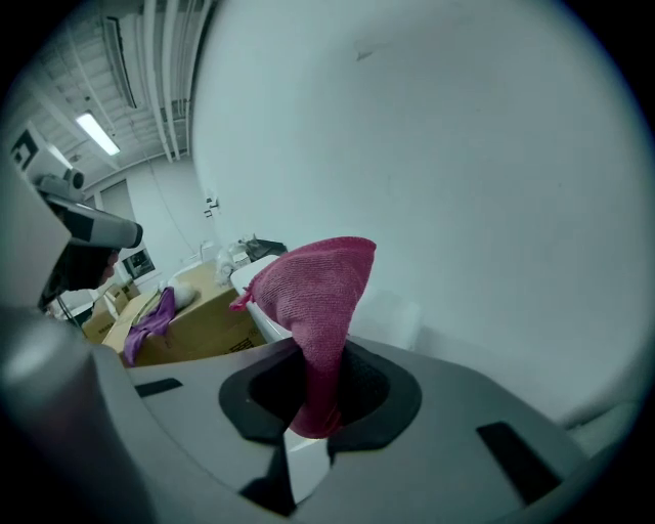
As far as I can tell, the pink cloth at 312,298 is 3.6 inches from the camera.
Measured from the camera, pixel 259,209 is 23.8 inches away.
The distance from the camera to pixel 318,252 comes out to 4.1 inches.
The direct distance between pixel 373,277 and the pink cloth at 312,298 works out to 9.4 inches.
Measured from the camera, pixel 331,265 is 3.9 inches away.
